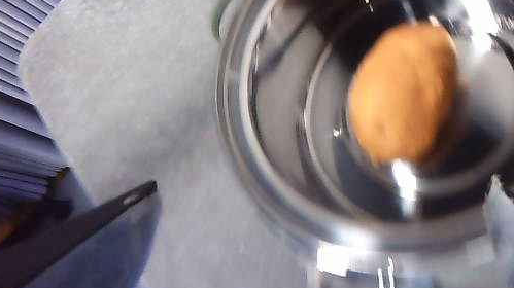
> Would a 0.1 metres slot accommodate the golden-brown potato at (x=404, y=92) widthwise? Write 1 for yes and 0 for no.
1
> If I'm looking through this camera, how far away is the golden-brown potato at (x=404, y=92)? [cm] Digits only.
27.7
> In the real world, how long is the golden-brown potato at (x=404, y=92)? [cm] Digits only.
9.4
